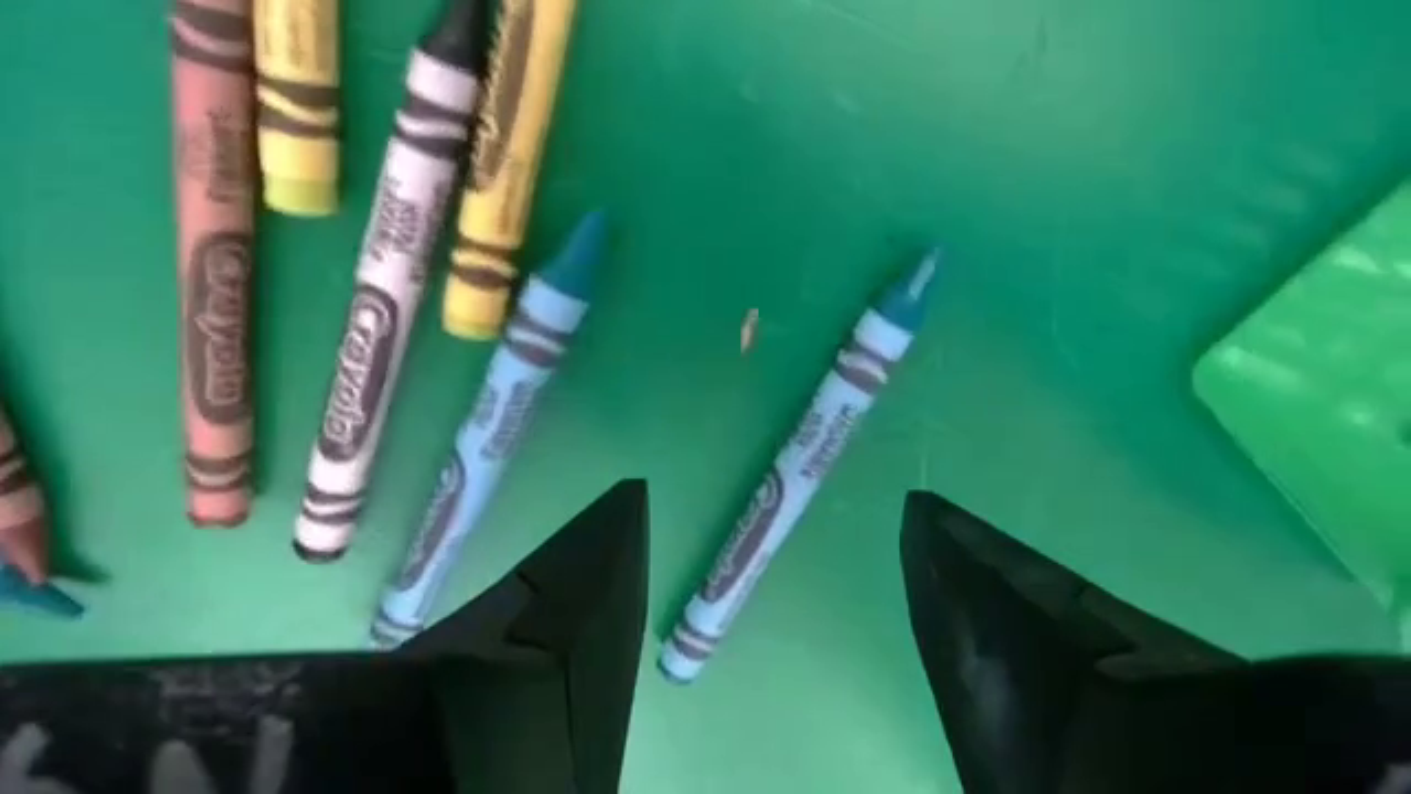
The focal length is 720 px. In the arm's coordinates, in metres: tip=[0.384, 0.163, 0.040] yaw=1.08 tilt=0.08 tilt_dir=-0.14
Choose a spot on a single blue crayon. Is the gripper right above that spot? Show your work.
Single blue crayon: at (799, 490)
Spot straight below the gripper: (772, 494)
Offset right in the image ≈ 0.004 m
Offset up in the image ≈ 0.001 m
Image right, in the arm's axes = (cos(yaw), sin(yaw)) = (cos(1.08), sin(1.08)) = (0.471, 0.882)
Image up, in the arm's axes = (-sin(yaw), cos(yaw)) = (-0.882, 0.471)
Move = offset right × image right + offset up × image up = 0.004 × (0.471, 0.882) + 0.001 × (-0.882, 0.471) = (0.001, 0.004) m
Goal = tip + move = (0.384, 0.163) + (0.001, 0.004) = (0.385, 0.167) m
Length of the move = √(0.001² + 0.004²) = 0.004 m
Lined up (within 0.02 m)? 0.004 < 0.02, so yes
